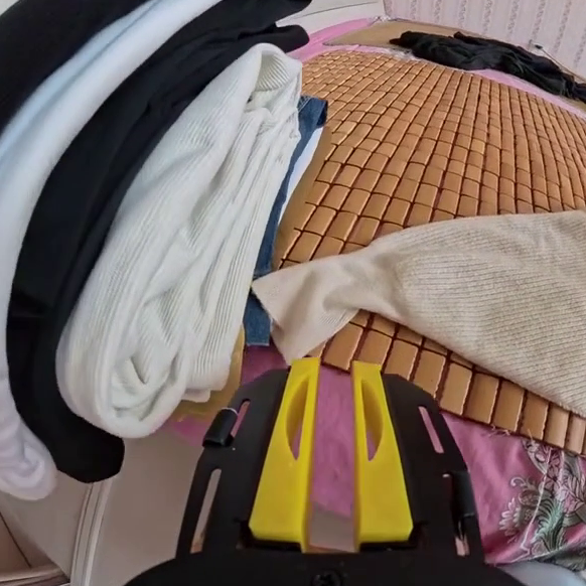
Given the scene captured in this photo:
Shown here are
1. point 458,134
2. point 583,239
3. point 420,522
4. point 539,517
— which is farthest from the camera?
point 458,134

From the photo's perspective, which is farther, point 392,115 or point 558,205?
point 392,115

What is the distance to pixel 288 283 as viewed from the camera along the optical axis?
0.811 feet

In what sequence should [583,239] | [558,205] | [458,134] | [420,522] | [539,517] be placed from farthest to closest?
[458,134], [558,205], [583,239], [539,517], [420,522]

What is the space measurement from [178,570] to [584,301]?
353mm

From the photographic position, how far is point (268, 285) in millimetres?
246

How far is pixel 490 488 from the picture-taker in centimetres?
15.1

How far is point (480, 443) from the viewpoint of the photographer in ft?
0.56

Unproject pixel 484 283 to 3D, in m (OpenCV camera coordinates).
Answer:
(0.170, -0.016, 0.220)

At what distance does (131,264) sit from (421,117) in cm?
51.7

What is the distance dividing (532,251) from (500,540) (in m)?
0.28

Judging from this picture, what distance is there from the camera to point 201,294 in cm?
18.0

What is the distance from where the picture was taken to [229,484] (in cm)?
6.3

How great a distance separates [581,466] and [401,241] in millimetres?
277

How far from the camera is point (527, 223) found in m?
0.25

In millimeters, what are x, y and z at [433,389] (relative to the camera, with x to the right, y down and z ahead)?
(114, 76, 203)

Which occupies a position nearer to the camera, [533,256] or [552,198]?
[533,256]

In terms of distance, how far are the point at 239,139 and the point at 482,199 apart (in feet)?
0.97

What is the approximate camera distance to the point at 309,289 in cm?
24.2

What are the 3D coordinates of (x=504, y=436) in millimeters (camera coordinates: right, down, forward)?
(172, 110, 167)

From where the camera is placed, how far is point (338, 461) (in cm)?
19.1

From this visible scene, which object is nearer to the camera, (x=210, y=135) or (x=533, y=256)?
(x=210, y=135)

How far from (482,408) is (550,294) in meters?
0.14
